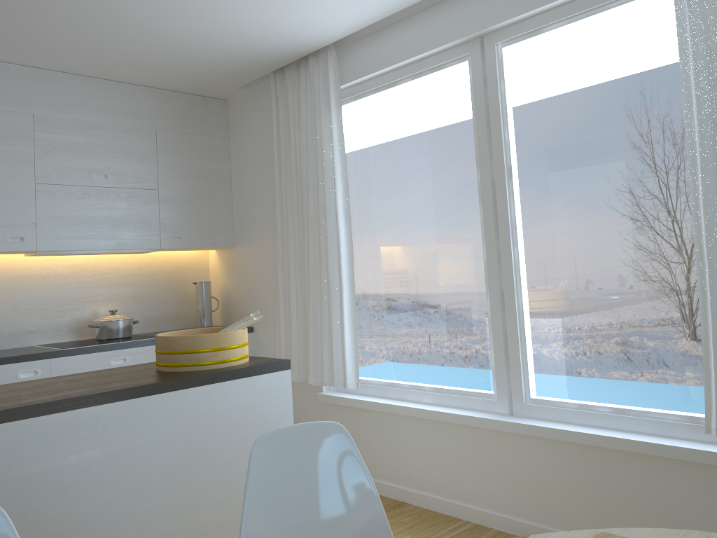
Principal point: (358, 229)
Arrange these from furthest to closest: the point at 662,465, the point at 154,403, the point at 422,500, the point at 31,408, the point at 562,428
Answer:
the point at 422,500 > the point at 562,428 > the point at 662,465 > the point at 154,403 > the point at 31,408

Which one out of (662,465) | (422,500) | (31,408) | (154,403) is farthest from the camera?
(422,500)

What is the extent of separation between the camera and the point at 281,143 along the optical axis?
4231 millimetres

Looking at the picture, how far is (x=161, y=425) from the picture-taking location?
2.15m

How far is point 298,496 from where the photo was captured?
1574 mm

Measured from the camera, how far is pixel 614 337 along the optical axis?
2.71 metres

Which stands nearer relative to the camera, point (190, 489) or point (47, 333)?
point (190, 489)

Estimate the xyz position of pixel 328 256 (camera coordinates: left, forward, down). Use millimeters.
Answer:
(187, 3803, 165)

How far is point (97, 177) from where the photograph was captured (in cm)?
410

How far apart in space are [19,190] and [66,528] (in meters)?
2.46

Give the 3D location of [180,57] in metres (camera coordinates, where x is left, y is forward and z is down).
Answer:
(1.12, 3.88, -1.08)

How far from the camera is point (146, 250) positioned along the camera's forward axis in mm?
4289

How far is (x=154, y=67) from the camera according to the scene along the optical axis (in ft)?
13.2

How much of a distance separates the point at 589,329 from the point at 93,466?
2.08 meters

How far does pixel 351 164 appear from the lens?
3.94 metres

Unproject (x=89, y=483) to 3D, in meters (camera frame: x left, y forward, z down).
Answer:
(0.86, 1.97, 0.81)

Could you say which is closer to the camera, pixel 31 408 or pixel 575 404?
pixel 31 408

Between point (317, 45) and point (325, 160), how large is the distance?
0.71 metres

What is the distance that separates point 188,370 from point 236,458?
1.25ft

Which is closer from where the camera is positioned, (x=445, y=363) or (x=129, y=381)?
(x=129, y=381)

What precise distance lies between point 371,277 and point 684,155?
1.89m

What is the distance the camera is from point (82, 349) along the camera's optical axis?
372cm

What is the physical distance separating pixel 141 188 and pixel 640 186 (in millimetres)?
3165
